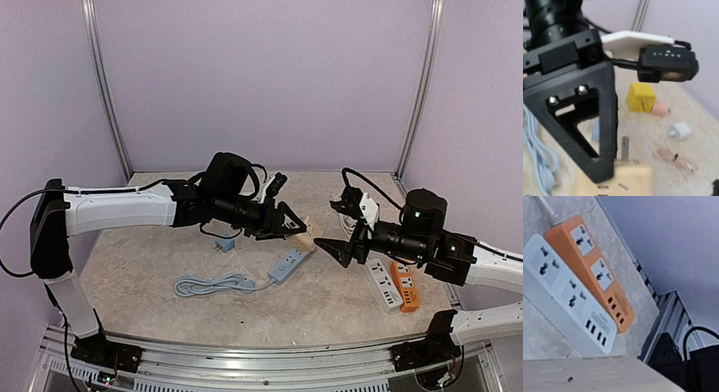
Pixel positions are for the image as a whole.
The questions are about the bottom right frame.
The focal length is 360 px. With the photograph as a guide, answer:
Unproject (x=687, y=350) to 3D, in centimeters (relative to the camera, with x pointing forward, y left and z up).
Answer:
(66.6, -12.7, -10.6)

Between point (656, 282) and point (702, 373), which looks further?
point (656, 282)

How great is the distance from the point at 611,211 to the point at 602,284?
23.4cm

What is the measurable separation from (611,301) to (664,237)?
0.236 meters

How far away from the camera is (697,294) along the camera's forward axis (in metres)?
0.690

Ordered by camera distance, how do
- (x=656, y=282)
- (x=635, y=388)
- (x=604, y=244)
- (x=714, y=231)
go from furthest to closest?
(x=656, y=282)
(x=714, y=231)
(x=604, y=244)
(x=635, y=388)

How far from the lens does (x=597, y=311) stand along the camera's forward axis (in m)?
0.414

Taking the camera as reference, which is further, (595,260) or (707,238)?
(707,238)

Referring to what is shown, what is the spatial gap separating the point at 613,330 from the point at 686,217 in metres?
0.271

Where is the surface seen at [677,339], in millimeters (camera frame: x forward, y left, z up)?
(646, -104, -82)

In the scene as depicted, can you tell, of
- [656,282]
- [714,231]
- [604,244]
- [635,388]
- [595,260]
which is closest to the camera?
[635,388]

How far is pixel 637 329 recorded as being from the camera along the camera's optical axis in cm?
54.2

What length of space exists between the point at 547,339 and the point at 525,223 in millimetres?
138

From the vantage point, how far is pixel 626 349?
0.498 m

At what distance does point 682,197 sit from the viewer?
22.76 inches

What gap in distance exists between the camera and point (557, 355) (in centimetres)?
38.2

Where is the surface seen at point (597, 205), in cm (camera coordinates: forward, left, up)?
(54.6, 3.6, 13.9)

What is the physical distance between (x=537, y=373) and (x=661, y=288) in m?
0.614

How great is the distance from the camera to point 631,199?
1.989 feet

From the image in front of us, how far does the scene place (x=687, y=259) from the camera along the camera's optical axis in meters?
0.648

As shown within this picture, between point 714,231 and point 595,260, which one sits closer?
point 595,260

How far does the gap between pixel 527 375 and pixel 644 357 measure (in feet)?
1.486

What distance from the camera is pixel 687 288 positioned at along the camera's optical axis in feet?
2.255
